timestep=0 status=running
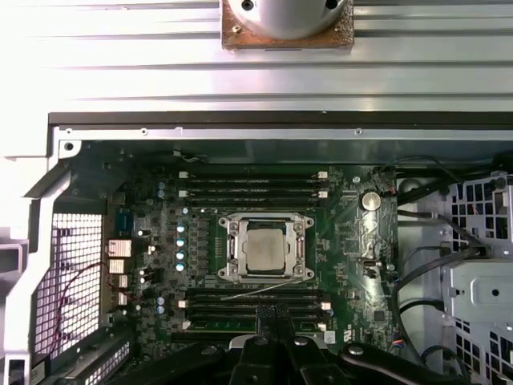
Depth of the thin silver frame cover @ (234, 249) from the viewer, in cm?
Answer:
34.2 cm
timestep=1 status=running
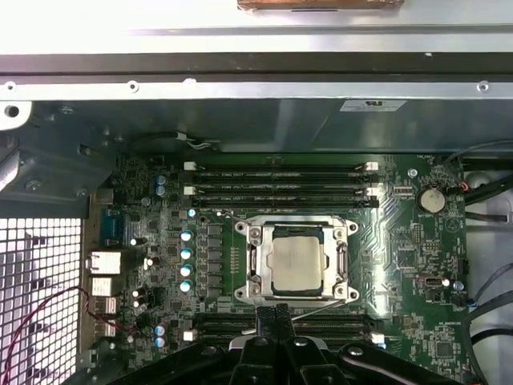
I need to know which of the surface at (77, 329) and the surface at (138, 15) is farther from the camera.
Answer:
The surface at (138, 15)
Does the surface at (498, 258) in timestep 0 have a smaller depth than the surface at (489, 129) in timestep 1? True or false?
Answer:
False
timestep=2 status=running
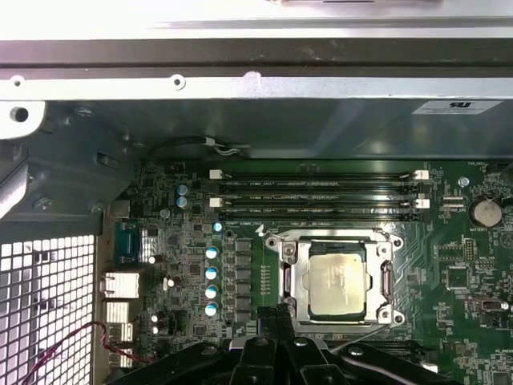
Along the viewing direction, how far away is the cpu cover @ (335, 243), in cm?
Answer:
23.6 cm
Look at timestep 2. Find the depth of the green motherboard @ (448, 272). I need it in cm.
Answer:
23.7 cm
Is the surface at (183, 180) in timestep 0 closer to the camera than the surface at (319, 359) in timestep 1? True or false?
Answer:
False
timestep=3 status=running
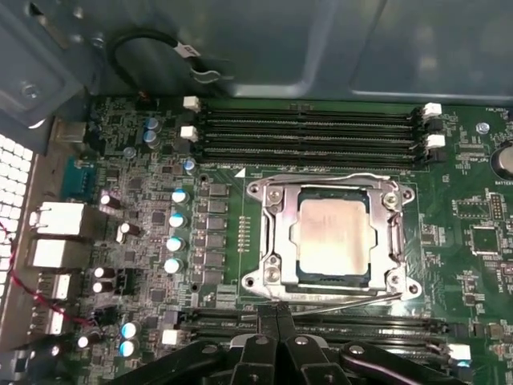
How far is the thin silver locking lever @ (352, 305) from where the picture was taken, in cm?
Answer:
17.9 cm
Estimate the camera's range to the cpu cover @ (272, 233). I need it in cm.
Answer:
18.7 cm
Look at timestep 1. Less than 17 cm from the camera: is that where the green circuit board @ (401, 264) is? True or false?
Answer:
False
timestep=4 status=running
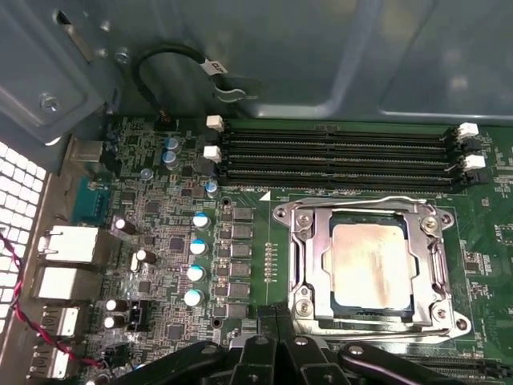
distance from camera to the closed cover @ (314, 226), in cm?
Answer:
17.6 cm
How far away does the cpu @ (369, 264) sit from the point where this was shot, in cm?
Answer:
16.6 cm
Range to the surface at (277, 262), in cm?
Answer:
17.4 cm
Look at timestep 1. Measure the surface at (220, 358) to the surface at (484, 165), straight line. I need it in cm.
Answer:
29.3 cm
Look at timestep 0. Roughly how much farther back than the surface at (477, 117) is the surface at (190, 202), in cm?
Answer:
14.8 cm
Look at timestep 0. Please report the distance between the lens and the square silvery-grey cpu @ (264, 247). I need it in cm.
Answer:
33.7 cm
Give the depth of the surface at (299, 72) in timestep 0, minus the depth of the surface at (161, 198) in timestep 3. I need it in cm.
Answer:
18.1 cm
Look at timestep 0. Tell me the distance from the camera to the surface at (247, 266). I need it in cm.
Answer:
33.7 cm
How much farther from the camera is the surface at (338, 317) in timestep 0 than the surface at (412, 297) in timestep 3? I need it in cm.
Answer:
15.9 cm
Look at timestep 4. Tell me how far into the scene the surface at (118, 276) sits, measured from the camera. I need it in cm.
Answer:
17.3 cm
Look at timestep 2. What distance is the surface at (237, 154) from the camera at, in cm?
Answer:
23.1 cm
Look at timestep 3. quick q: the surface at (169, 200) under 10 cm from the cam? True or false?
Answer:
False
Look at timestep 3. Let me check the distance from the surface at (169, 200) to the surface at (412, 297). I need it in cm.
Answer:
15.4 cm
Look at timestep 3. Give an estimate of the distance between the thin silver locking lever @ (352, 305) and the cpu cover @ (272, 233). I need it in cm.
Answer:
6.0 cm
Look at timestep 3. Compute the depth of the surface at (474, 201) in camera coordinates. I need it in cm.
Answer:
19.4 cm
